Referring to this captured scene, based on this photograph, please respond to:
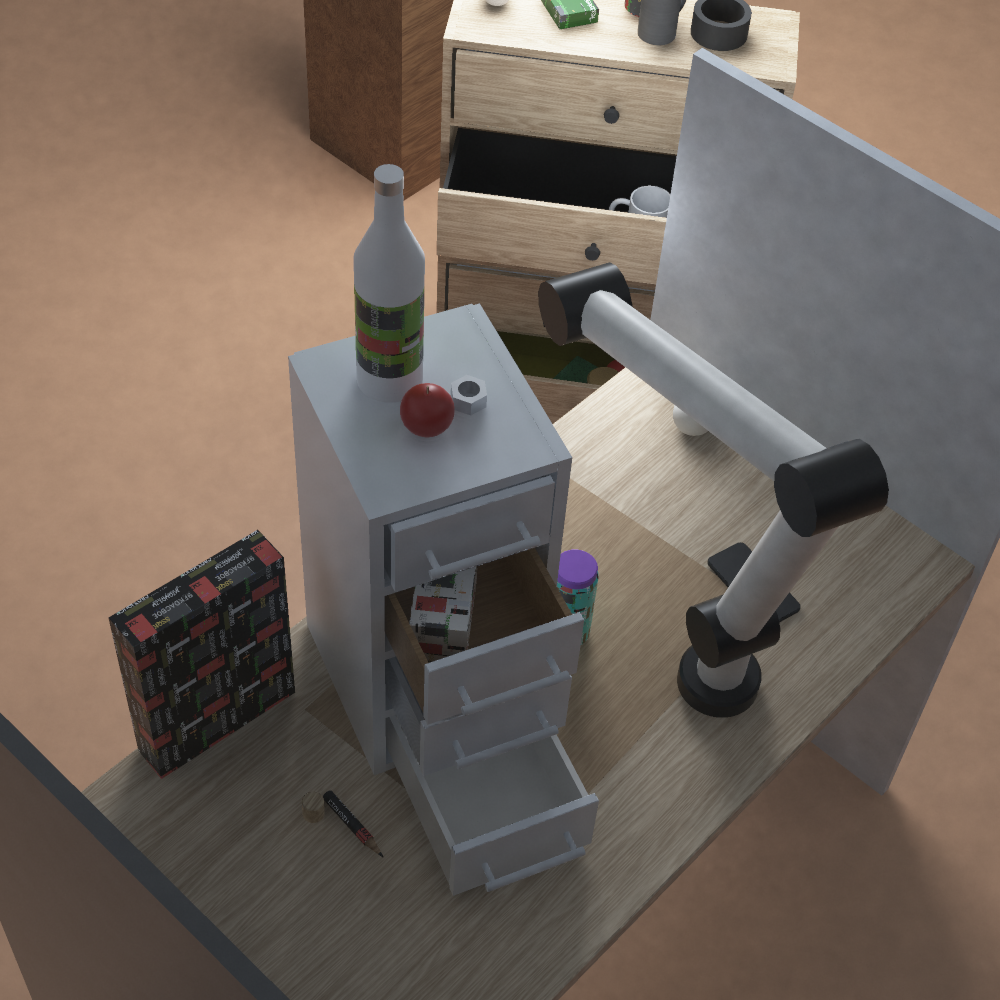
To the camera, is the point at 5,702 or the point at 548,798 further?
the point at 5,702

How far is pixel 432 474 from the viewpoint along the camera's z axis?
187.7cm

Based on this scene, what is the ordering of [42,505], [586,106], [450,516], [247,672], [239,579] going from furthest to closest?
[42,505] → [586,106] → [247,672] → [239,579] → [450,516]

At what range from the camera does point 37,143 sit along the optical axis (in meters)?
4.03

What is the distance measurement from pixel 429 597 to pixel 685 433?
765mm

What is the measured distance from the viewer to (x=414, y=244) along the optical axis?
70.85 inches

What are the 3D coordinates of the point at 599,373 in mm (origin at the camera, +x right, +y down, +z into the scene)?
(202, -256, 3469)

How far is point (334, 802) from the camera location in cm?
220.5

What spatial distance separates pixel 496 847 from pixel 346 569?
38.6 centimetres

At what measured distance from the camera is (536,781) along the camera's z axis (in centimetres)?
223.3

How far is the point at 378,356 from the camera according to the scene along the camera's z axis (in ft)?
6.18

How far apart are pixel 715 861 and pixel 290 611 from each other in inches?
35.92

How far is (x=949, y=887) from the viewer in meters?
2.92

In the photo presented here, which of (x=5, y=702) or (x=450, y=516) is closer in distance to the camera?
(x=450, y=516)

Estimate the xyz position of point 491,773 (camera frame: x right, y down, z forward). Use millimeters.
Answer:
(-11, 357, 2237)

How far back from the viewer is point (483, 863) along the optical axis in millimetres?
2092

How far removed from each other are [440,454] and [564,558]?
448 mm

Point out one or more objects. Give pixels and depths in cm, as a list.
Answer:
- bottle (389, 296): 181.2 cm
- nut (471, 388): 194.9 cm
